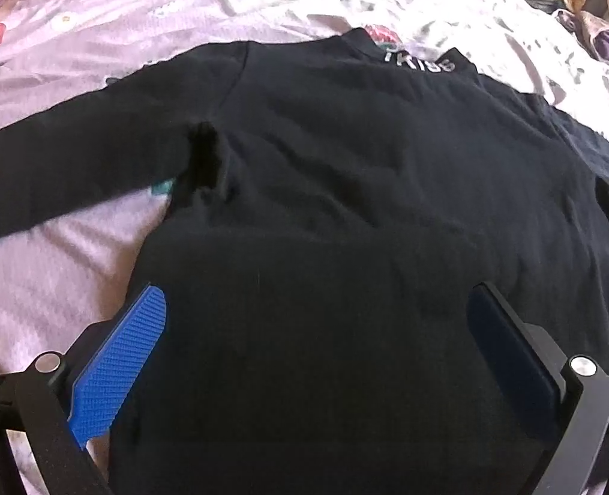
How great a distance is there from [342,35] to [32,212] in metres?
0.34

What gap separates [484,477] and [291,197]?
22.5 cm

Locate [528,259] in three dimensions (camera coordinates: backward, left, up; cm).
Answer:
(-23.7, -16.4, -1.5)

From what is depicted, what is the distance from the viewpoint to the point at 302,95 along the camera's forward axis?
0.984 ft

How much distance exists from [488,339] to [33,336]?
0.748ft

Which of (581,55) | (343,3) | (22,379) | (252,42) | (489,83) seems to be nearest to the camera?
(22,379)

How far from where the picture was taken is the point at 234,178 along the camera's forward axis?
243 millimetres

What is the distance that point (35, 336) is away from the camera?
173 millimetres

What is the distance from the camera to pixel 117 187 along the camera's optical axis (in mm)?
232

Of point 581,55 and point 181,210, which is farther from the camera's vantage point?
point 581,55

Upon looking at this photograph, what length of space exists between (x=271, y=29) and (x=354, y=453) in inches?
16.18

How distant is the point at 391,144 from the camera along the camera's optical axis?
289mm

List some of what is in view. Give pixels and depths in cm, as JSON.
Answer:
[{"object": "lilac patterned sheet", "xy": [14, 284], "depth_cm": 18.4}, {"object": "black long-sleeved shirt", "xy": [362, 260], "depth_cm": 21.8}]

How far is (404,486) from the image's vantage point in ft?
0.56

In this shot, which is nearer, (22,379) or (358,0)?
(22,379)

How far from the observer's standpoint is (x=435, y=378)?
0.643 feet

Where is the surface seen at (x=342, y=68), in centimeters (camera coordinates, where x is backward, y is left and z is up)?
(-32.2, -3.6, 16.9)

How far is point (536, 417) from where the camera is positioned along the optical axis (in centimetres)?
6.7
